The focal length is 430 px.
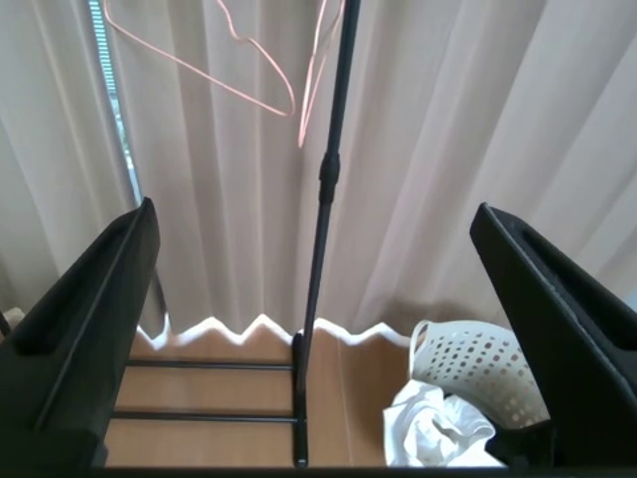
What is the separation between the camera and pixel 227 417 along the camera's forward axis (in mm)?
1221

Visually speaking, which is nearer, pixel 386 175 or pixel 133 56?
pixel 133 56

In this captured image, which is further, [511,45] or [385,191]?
[385,191]

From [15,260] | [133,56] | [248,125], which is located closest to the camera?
[133,56]

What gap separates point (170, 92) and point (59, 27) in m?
0.219

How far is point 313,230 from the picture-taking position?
3.666 ft

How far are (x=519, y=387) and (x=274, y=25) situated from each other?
1.106 meters

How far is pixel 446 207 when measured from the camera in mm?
1103

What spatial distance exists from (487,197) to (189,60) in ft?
2.426

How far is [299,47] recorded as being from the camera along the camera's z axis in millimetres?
795

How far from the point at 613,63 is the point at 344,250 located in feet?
2.357

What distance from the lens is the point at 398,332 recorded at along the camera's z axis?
1.480 meters

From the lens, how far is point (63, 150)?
92.2 cm

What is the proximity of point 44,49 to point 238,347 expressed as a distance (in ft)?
3.237

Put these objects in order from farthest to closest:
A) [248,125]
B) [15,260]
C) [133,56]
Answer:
[15,260] → [248,125] → [133,56]

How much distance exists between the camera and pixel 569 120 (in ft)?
3.078

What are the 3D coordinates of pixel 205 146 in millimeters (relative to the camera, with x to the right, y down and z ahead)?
(-248, -201, 930)

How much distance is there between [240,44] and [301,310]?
813mm

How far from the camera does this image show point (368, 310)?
4.551 ft

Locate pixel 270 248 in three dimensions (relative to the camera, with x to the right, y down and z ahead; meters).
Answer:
(-0.138, 0.029, 1.218)

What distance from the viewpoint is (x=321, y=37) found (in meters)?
0.765

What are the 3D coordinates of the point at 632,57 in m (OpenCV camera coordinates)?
(0.588, -0.341, 0.854)

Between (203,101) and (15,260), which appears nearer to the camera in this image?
(203,101)
